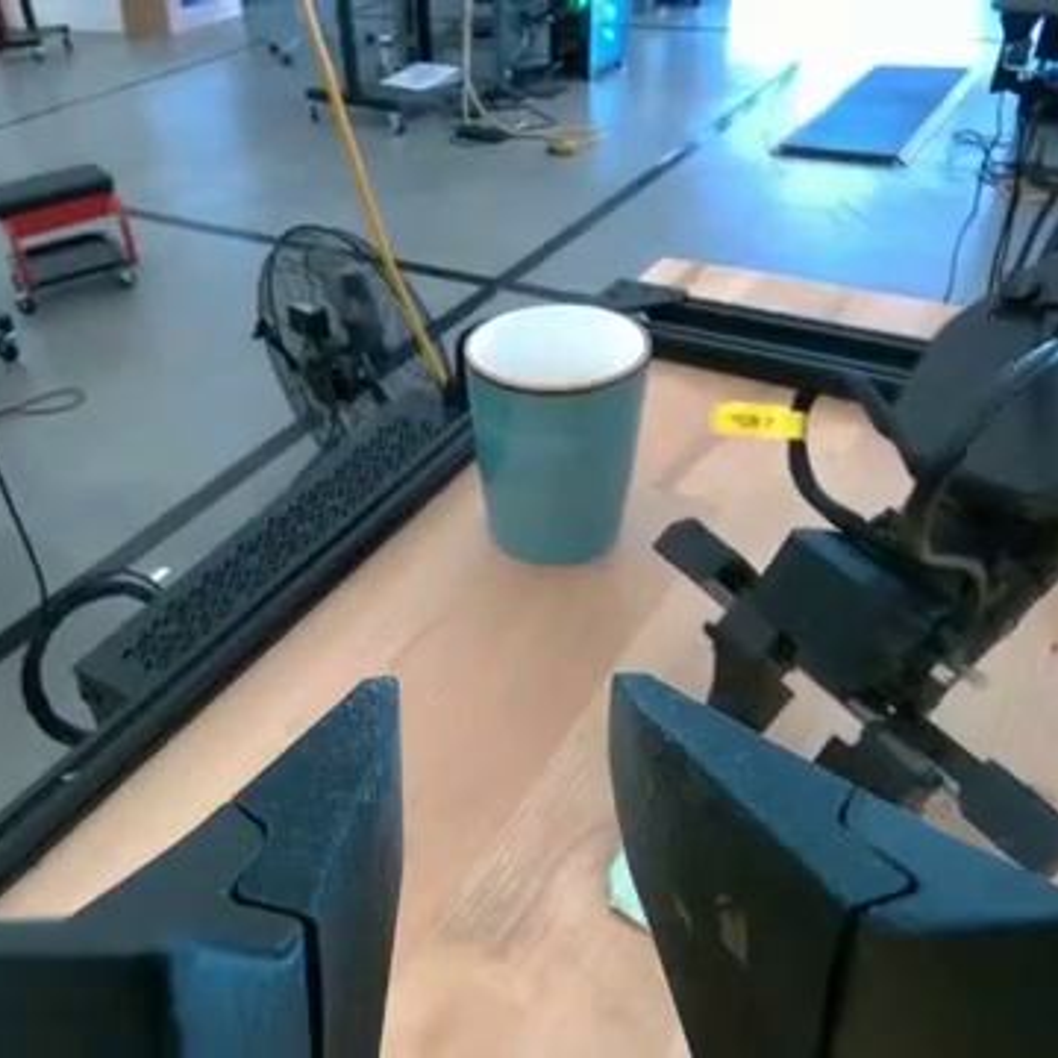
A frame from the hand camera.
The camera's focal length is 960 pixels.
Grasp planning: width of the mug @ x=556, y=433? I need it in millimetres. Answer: 82 millimetres
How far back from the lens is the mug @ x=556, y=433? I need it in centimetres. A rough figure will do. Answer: 46 centimetres
